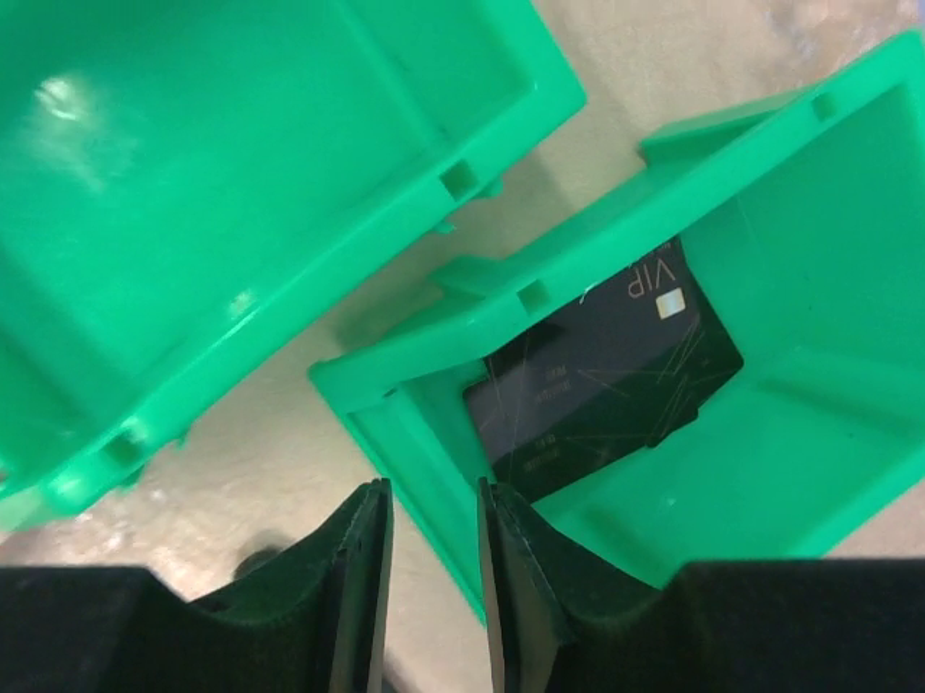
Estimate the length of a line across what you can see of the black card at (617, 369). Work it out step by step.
Real span ~ 10.5 cm
Opposite edges: (485, 452), (713, 311)
Apparent span = sqrt((713 - 485)**2 + (452 - 311)**2) = 268 px
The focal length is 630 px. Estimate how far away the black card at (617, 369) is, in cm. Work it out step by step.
Distance = focal length * real span / apparent span = 630 * 10.5 / 268 = 24.7 cm
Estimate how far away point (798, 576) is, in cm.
3.4
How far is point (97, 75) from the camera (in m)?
0.178
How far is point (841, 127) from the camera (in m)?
0.182
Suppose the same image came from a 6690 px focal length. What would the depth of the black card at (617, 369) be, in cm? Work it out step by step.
Distance = focal length * real span / apparent span = 6690 * 10.5 / 268 = 262.1 cm
